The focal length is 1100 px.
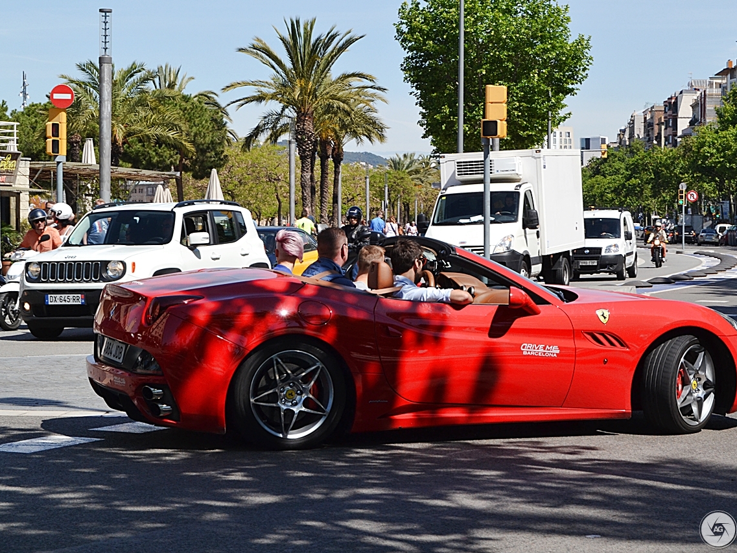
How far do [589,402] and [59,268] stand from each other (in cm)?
884

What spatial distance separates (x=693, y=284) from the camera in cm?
2642

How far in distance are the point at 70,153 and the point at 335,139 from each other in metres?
12.8

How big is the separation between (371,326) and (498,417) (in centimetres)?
100

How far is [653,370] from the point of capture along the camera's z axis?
274 inches

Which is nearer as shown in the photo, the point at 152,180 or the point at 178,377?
the point at 178,377

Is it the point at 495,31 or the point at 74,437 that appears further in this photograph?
the point at 495,31

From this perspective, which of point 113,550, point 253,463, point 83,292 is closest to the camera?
point 113,550

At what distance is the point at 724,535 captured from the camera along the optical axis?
4757 mm

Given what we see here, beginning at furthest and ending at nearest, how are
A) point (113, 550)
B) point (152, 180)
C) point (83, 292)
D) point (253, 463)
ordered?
point (152, 180), point (83, 292), point (253, 463), point (113, 550)

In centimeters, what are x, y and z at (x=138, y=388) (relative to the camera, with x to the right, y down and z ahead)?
(-135, 66, 648)

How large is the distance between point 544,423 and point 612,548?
10.4ft

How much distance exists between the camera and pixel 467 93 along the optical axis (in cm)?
4505

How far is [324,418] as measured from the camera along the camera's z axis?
6.57 metres

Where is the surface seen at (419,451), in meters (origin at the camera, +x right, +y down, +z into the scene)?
(0.31, 1.06, 6.66)

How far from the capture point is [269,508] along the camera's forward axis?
17.0ft

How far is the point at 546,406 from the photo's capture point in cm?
689

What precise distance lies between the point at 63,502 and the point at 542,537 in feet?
7.60

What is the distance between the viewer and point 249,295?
21.4ft

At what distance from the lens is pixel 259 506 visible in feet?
17.2

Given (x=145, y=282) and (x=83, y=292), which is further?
(x=83, y=292)

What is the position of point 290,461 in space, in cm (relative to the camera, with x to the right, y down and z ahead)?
(-45, 106, 632)

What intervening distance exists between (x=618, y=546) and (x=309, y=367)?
8.10 ft
